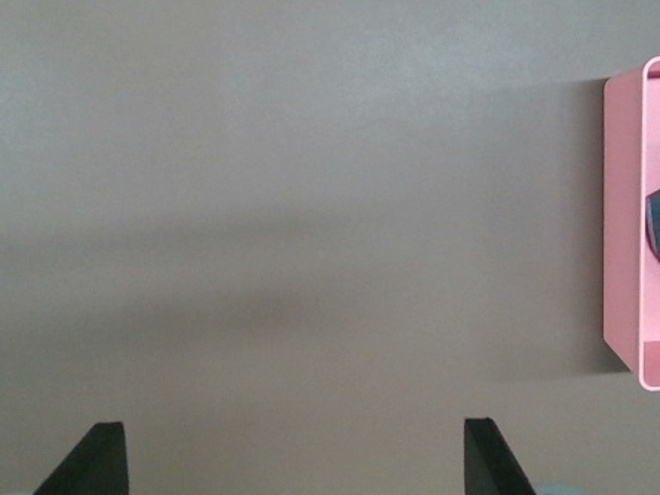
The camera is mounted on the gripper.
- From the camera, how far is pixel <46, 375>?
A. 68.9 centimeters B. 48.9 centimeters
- A. 68.9 centimeters
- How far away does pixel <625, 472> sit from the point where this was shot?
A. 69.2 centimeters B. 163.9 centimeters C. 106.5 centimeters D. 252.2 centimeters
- A. 69.2 centimeters
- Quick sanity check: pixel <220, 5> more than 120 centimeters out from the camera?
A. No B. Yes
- A. No
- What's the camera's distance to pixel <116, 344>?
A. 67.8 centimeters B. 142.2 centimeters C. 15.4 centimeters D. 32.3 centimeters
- A. 67.8 centimeters
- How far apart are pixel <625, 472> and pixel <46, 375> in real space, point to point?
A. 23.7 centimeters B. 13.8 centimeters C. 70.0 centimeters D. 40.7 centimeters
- C. 70.0 centimeters
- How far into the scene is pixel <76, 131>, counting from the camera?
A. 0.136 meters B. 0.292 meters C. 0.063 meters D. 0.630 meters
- D. 0.630 meters
